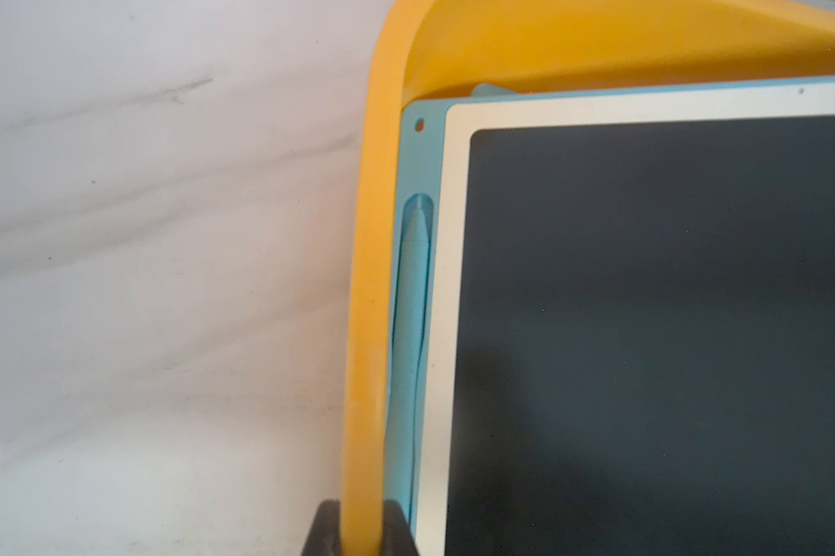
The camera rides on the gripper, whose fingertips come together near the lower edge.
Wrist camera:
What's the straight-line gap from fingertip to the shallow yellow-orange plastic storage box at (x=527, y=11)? 0.134 m
